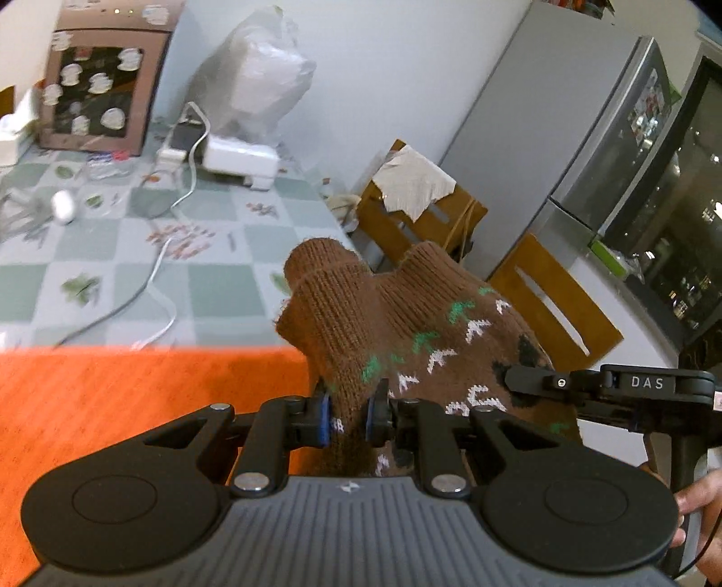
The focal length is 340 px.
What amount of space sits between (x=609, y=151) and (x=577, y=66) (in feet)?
0.999

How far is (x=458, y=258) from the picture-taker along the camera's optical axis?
87.9 centimetres

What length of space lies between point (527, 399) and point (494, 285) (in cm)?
85.2

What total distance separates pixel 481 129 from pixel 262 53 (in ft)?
3.021

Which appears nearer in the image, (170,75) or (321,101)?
(170,75)

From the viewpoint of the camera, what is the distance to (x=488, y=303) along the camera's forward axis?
21.6 centimetres

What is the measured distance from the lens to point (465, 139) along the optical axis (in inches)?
44.49

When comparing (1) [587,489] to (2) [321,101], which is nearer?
(1) [587,489]

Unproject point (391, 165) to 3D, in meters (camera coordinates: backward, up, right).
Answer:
(-1.041, 0.452, 0.130)

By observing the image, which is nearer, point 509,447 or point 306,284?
point 509,447

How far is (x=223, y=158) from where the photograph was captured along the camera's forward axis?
0.544m

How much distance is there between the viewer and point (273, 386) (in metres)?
0.335

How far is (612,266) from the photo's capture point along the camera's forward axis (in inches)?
45.55

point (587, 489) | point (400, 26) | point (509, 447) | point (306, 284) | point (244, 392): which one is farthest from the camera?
point (400, 26)

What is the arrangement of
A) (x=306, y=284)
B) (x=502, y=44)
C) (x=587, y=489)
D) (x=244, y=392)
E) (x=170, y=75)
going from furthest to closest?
(x=502, y=44) > (x=170, y=75) > (x=244, y=392) > (x=306, y=284) > (x=587, y=489)

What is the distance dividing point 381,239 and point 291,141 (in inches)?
16.99

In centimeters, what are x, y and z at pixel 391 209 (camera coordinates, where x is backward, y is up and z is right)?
(-107.4, 30.7, 12.7)

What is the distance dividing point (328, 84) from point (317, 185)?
342 mm

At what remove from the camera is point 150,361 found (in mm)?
286

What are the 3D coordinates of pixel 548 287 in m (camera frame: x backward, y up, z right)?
(-0.852, 0.044, 0.566)

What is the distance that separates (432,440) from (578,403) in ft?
0.538

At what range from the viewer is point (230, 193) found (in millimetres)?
578

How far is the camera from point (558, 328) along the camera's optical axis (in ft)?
2.701
